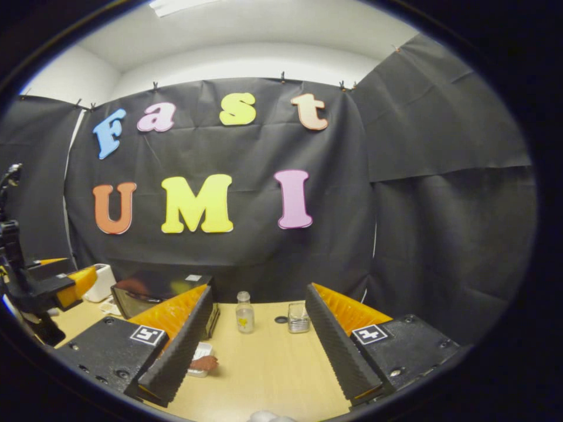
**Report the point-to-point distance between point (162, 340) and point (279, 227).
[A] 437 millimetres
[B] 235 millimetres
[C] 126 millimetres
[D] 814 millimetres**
[D]

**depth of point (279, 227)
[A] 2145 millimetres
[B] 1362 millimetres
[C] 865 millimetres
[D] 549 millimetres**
[C]

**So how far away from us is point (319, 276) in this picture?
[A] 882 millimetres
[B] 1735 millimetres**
[A]

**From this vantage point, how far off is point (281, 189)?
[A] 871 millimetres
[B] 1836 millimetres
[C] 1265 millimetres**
[A]

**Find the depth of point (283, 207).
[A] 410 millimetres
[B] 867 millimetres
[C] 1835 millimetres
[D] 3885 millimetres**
[B]

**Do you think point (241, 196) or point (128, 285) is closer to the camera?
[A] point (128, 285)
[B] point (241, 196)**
[A]

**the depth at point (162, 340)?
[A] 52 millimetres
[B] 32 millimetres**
[A]

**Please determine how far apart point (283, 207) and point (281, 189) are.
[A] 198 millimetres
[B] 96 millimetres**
[B]

